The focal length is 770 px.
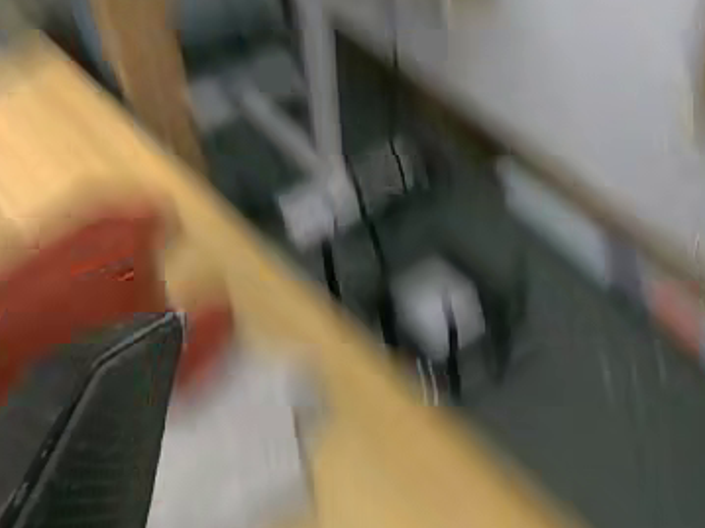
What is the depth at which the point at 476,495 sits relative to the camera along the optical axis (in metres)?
0.314

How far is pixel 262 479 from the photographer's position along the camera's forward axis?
0.326 metres

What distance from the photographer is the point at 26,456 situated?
0.067m

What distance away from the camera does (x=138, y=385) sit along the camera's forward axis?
0.089 m

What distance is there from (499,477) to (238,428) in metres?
0.116

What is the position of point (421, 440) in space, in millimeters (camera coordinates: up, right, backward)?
(-77, 30, -336)

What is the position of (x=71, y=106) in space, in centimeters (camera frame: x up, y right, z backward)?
(11.7, -20.9, -57.5)

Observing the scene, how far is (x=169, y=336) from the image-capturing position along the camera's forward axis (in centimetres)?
10.1

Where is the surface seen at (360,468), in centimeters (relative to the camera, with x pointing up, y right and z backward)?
(-8.7, 0.4, -32.9)

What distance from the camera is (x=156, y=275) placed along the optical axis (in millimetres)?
412

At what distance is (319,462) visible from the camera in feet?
1.089

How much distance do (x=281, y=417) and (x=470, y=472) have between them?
0.087 metres

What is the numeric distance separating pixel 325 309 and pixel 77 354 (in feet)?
1.031

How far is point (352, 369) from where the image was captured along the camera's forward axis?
14.46 inches

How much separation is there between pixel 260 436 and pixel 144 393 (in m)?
0.257

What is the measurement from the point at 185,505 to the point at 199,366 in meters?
0.071

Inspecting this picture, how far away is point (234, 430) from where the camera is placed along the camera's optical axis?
1.124 feet
